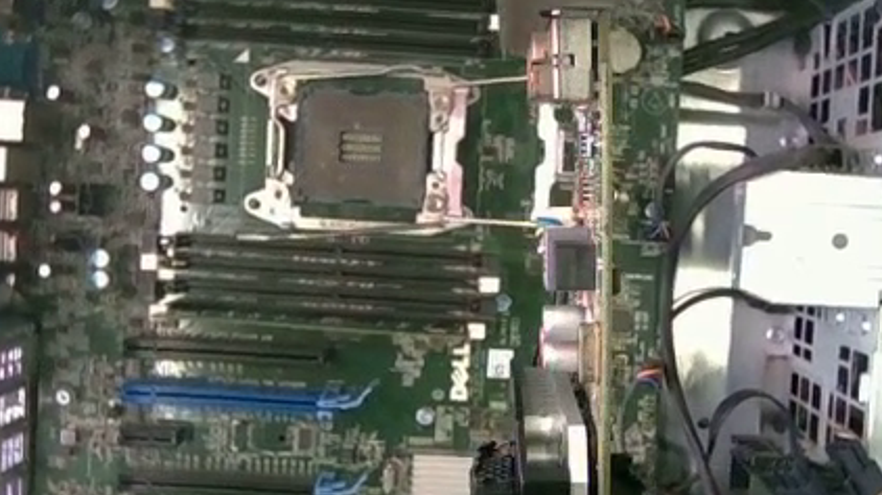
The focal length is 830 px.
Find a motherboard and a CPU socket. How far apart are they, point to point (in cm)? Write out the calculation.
Motherboard: pixel (289, 222), depth: about 37.1 cm
CPU socket: pixel (364, 138), depth: about 37.1 cm
Difference in the image plane: about 5.1 cm
Depth difference = 37.1 - 37.1 = 0.0 cm
Total distance = sqrt(difference in the image plane^2 + depth difference^2) = sqrt(5.1^2 + 0.0^2) = 5.1 cm
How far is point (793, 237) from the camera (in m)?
0.299
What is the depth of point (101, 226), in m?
0.371
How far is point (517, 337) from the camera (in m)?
0.378
